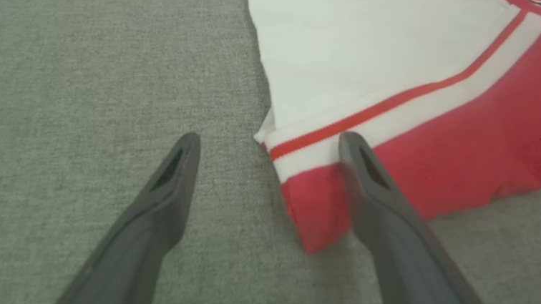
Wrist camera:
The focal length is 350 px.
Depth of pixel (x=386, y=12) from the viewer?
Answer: 170 millimetres
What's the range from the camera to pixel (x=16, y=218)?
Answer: 111 millimetres
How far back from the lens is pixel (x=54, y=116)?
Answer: 133 millimetres
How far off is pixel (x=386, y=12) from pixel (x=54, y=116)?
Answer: 158 millimetres
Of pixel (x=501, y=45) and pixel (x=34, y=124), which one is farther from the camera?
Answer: pixel (x=501, y=45)
